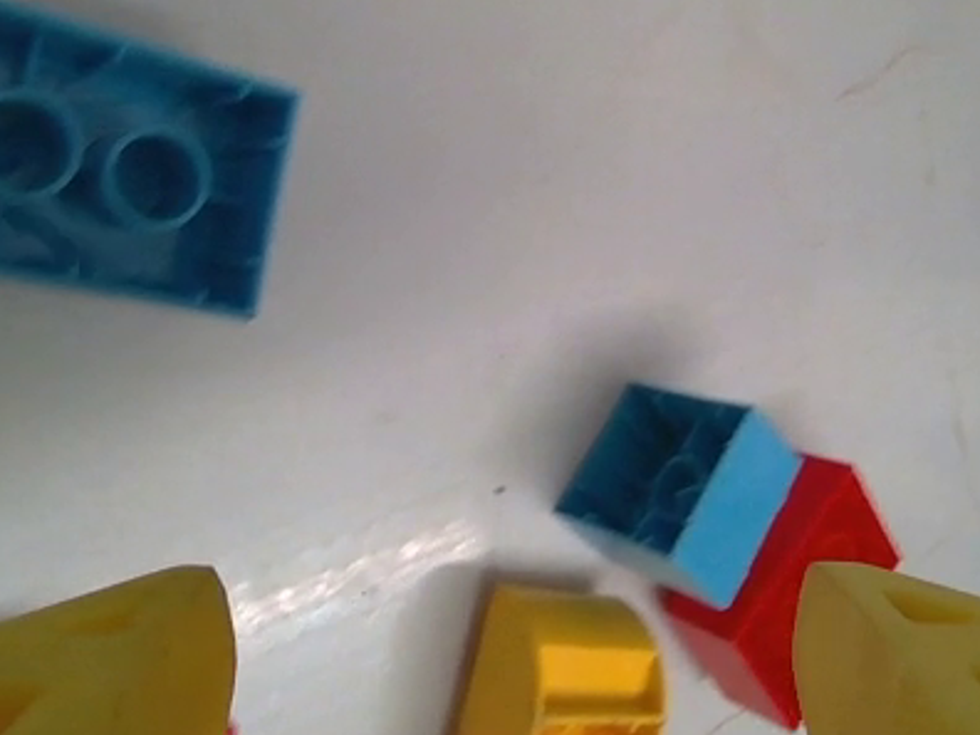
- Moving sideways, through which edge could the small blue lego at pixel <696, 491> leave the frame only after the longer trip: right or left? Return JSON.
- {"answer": "left"}
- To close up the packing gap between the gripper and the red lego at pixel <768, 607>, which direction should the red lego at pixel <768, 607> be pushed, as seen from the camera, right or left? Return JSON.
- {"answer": "left"}
